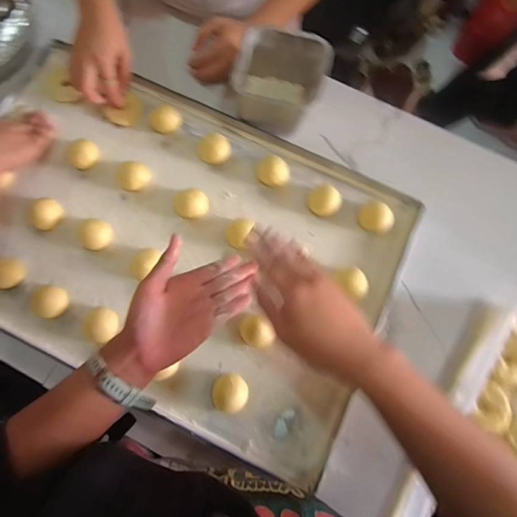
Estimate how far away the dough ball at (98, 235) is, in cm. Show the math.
Edges: (78, 234), (113, 234)
Actual span ≈ 4.8 cm
Span in the image = 113 - 78 = 35 px
Focal length ≈ 380 px
Distance from the camera = focal length × actual span / span in the image = 380 × 4.8 / 35 = 52.1 cm
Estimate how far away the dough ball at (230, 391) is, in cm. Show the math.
Edges: (230, 373), (230, 414)
Actual span ≈ 5.1 cm
Span in the image = 414 - 373 = 41 px
Distance from the camera = focal length × actual span / span in the image = 380 × 5.1 / 41 = 47.3 cm
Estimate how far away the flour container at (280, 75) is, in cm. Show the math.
Edges: (299, 31), (256, 128)
Actual span ≈ 15.7 cm
Span in the image = √((299 - 256)² + (128 - 31)²) = 106 px
Distance from the camera = focal length × actual span / span in the image = 380 × 15.7 / 106 = 56.3 cm
